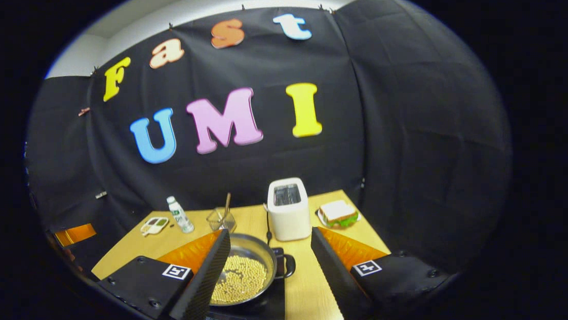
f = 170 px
What is the depth value of point (334, 127) in inches? 35.3
depth check: point (199, 154) beyond point (365, 183)? No
depth of point (328, 127)
(Unit: inches) 35.1
How much distance separates the camera from point (232, 173) in inches? 35.3
What's the distance from my viewpoint to point (238, 162) in inches? 34.7
What's the 3D distance point (199, 154) to point (238, 162) in inches? 9.2
i need the depth for point (262, 182)
(Unit: inches) 36.5
